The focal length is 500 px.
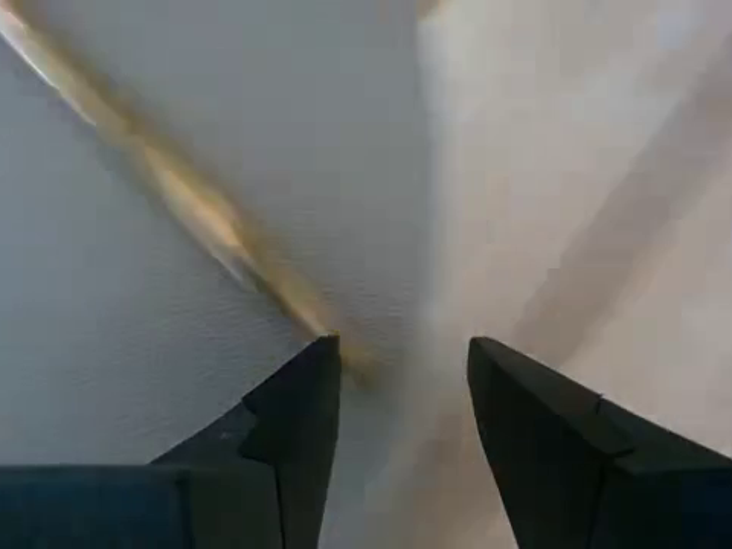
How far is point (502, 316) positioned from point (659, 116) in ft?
0.254

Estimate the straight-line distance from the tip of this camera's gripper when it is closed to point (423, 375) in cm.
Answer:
2.1

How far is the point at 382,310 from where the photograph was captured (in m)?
0.125

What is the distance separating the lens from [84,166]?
108 millimetres

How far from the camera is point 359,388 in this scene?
124mm

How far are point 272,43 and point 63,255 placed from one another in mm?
68

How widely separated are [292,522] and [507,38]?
0.426ft

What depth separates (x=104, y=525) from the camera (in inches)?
1.40

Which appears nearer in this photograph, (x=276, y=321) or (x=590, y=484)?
(x=590, y=484)

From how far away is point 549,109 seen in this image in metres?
0.138

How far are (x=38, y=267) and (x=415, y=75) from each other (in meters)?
0.099

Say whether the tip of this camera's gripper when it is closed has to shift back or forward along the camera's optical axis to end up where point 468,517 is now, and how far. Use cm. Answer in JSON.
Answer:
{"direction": "forward", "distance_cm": 2.3}

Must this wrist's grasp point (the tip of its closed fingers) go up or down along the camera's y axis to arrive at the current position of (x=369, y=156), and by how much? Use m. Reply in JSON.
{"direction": "up", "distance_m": 0.048}

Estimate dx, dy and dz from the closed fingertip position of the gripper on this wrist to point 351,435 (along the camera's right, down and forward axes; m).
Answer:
(-0.013, 0.021, 0.015)

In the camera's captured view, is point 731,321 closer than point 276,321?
No

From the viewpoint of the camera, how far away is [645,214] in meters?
0.144

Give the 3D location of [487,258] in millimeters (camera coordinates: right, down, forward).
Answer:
(32, -4, 133)

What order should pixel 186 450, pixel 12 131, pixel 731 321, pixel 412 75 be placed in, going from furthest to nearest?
pixel 731 321 → pixel 412 75 → pixel 12 131 → pixel 186 450

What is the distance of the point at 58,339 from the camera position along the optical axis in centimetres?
10.5

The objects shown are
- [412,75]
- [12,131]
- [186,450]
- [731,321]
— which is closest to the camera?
[186,450]

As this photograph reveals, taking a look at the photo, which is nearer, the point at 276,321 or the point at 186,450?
the point at 186,450

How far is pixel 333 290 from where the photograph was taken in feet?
0.400

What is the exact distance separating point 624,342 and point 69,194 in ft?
0.485

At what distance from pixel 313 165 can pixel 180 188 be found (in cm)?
3.1

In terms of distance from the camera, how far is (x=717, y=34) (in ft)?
0.494

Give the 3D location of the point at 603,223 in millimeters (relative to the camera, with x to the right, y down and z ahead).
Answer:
(68, -15, 141)

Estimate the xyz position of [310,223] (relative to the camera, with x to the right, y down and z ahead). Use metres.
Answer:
(-0.014, -0.012, 0.120)
